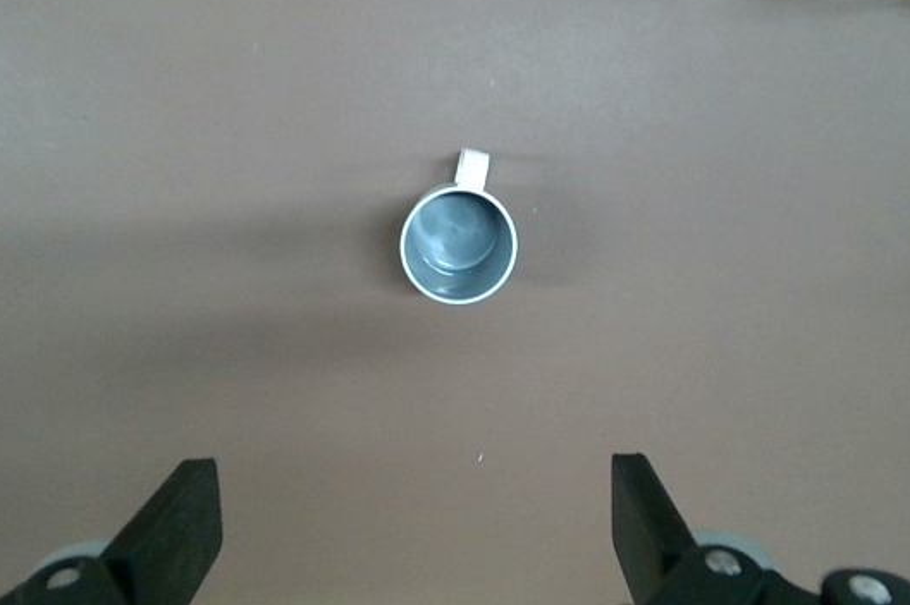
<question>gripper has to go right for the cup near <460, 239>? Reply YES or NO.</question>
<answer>YES</answer>
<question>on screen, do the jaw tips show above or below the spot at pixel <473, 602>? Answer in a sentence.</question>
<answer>The jaw tips appear above the spot at pixel <473, 602> in the photo.</answer>
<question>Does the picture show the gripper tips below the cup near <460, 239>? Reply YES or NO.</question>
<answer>YES.</answer>
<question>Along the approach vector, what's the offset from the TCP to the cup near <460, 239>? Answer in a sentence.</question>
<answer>The approach depth from the fingertips to the cup near <460, 239> is about 386 mm.</answer>
